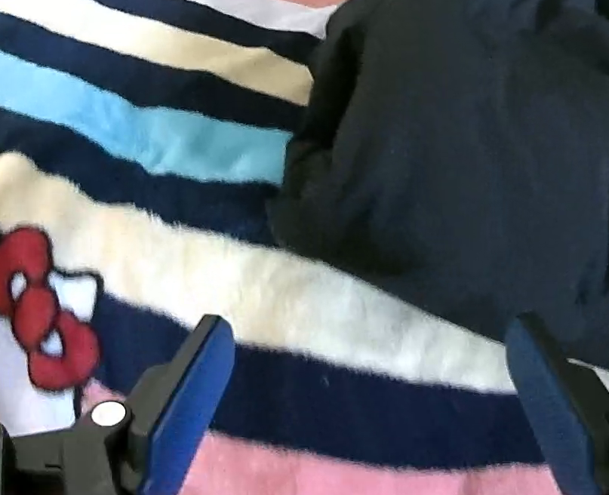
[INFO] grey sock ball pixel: Not in the image
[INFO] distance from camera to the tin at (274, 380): Not in view
